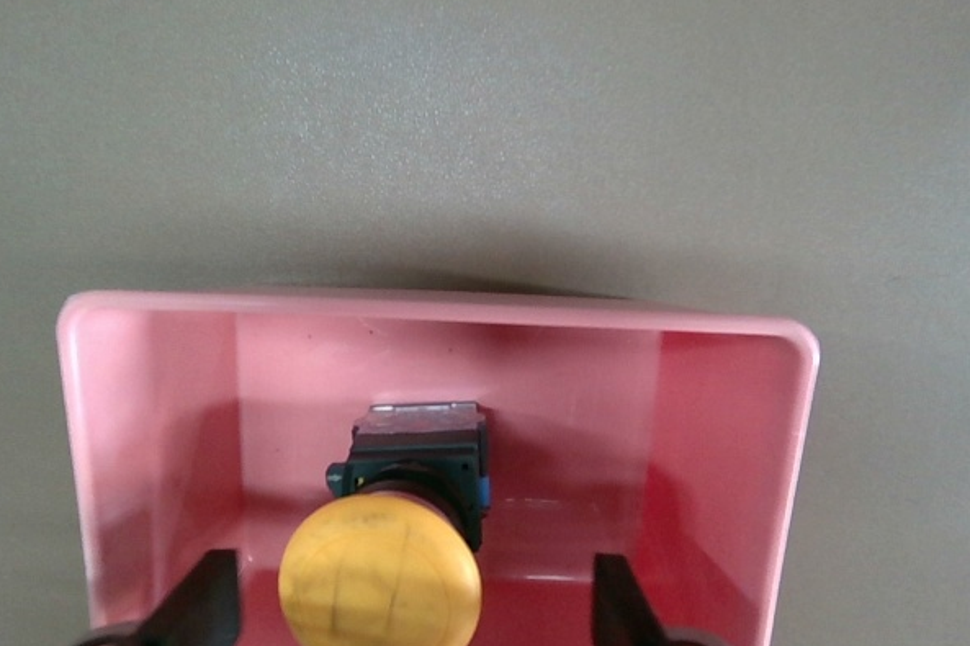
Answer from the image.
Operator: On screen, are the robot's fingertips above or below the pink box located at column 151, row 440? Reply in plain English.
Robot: The robot's fingertips appear below the pink box located at column 151, row 440 in the camera image.
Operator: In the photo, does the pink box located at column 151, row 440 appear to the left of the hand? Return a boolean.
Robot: true
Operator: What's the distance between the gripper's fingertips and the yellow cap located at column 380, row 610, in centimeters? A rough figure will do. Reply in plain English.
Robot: Right now, the yellow cap located at column 380, row 610 is 5 cm from the gripper tips.
